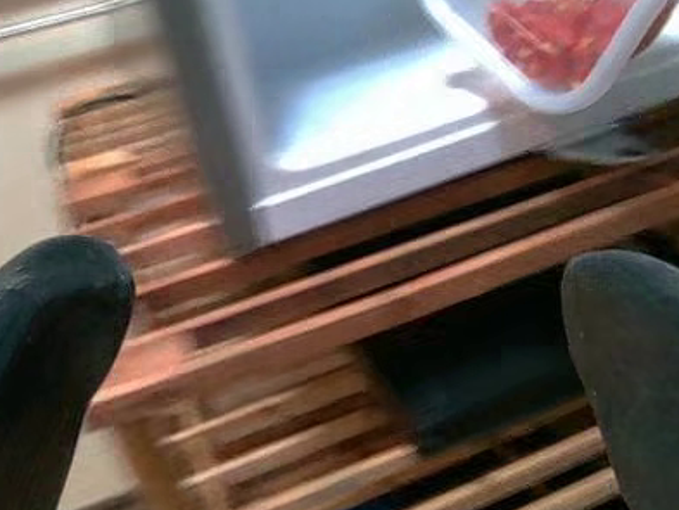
the spot at (403,401) depth from viewpoint ... 46 cm
camera-to-spot at (498,277) distance ... 34 cm
which farther the spot at (299,95) vs the spot at (204,248) ... the spot at (299,95)
the spot at (628,293) distance from lens ... 9 cm
depth of the spot at (526,166) ... 40 cm
Euclidean distance the spot at (26,256) to the spot at (403,401) ... 40 cm
